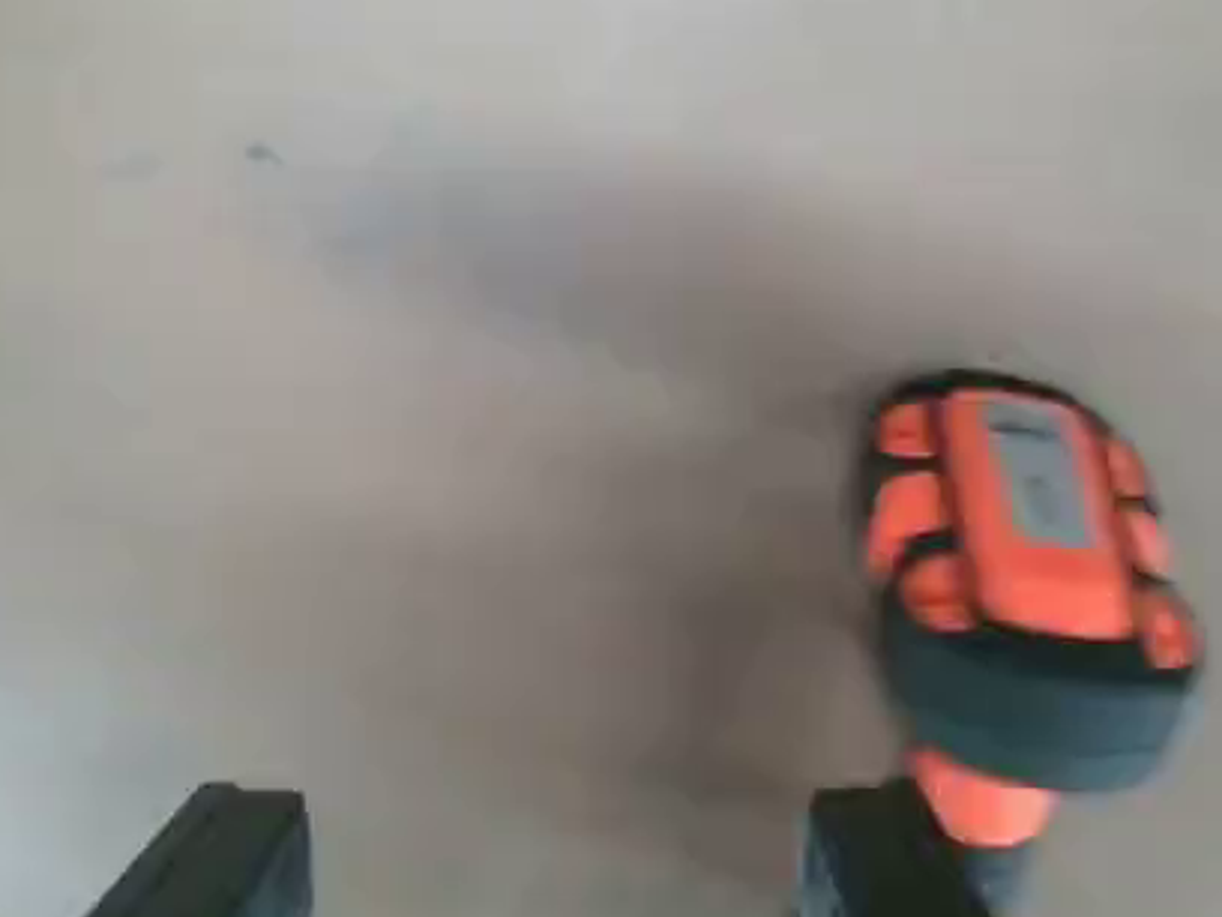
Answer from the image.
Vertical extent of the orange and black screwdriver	9.4 cm.
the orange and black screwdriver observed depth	23.8 cm.
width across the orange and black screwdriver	6.9 cm.
